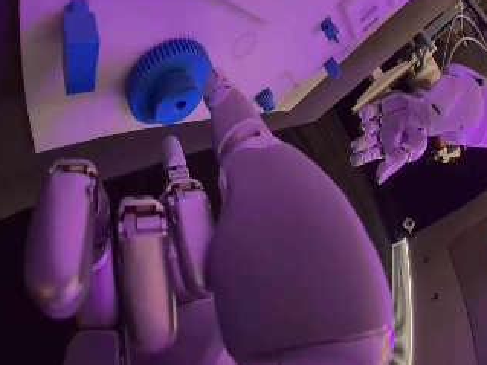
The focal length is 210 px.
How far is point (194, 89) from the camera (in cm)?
12.4
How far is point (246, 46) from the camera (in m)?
0.15
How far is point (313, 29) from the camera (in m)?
0.18
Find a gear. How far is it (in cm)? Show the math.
Position in the image: (167, 81)
Opposite edges: (134, 116), (202, 48)
Size in pixels = sqrt((202 - 134)^2 + (116 - 48)^2) = 96 px
True size: about 5.6 cm
Depth = focal length * true size / size in pixels = 210 * 5.6 / 96 = 12.2 cm
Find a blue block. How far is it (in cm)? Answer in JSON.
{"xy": [80, 43], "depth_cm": 5.4}
